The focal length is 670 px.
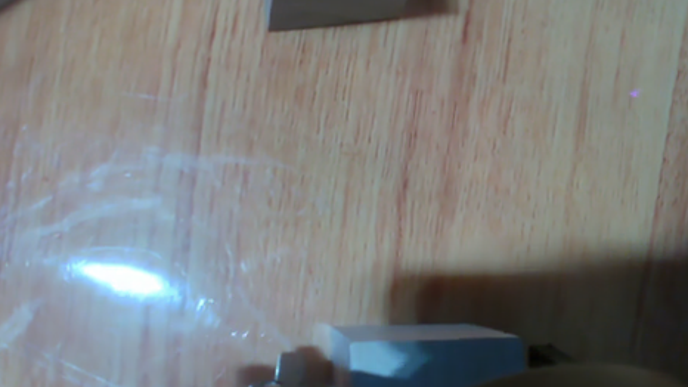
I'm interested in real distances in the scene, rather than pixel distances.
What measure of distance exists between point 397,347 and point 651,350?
12.3 centimetres

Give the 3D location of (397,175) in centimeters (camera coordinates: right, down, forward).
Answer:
(2.0, -0.7, 24.8)

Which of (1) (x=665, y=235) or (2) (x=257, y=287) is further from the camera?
(1) (x=665, y=235)

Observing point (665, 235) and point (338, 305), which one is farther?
point (665, 235)

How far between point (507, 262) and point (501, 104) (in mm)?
59

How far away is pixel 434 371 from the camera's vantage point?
0.178 meters

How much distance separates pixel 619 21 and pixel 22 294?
24.3 cm

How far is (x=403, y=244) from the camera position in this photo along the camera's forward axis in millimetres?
244

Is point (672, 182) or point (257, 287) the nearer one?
point (257, 287)

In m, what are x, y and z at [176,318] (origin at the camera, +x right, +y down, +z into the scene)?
(-0.058, 0.044, 0.229)

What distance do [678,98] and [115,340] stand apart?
228 millimetres

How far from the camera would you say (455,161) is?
0.825ft

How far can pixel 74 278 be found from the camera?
226 mm

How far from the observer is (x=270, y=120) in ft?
0.801

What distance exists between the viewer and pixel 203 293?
232 millimetres

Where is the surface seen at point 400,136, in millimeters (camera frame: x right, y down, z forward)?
(21, -21, 250)

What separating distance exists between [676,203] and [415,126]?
10.3 cm

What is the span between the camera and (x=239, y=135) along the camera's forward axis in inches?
9.52

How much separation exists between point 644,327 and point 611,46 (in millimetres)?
107

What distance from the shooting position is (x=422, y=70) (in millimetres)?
255

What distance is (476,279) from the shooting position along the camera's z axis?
246mm
